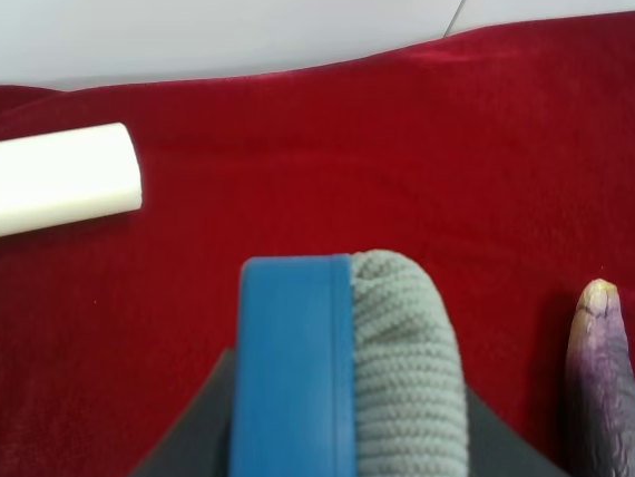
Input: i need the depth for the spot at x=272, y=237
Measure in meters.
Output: Its depth is about 0.416 meters.
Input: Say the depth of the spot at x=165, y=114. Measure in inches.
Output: That's 17.5 inches.
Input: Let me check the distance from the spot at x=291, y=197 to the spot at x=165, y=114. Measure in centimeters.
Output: Somewhere around 10.0 centimeters.
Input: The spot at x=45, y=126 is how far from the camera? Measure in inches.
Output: Approximately 16.3 inches.
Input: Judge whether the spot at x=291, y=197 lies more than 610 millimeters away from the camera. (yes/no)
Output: no
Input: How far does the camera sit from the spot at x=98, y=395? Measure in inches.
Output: The camera is 13.4 inches from the spot at x=98, y=395.
